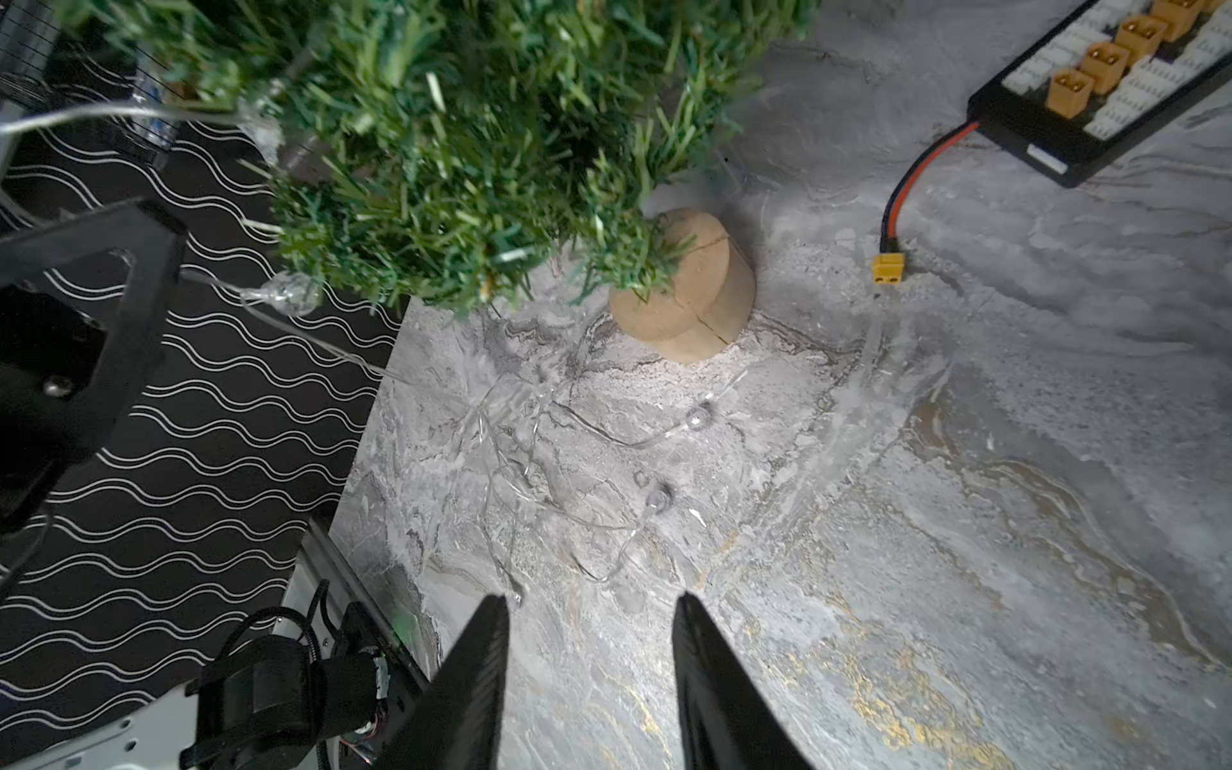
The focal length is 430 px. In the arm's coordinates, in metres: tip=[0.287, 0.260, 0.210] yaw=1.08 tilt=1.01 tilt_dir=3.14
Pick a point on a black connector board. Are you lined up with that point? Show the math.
Black connector board: pixel (1067, 148)
Spot straight below the gripper: (810, 589)
Offset right in the picture ~ 0.152 m
Offset up in the picture ~ 0.188 m
Picture right, in the arm's axes = (cos(yaw), sin(yaw)) = (cos(1.08), sin(1.08)) = (0.471, 0.882)
Picture up, in the arm's axes = (-sin(yaw), cos(yaw)) = (-0.882, 0.471)
Move = offset right * picture right + offset up * picture up = 0.152 * (0.471, 0.882) + 0.188 * (-0.882, 0.471) = (-0.094, 0.223) m
New position = tip + move = (0.287, 0.260) + (-0.094, 0.223) = (0.193, 0.483) m
Length of the move = sqrt((-0.094)**2 + 0.223**2) = 0.242 m
Lined up (within 0.02 m)? 0.242 >= 0.02, so no
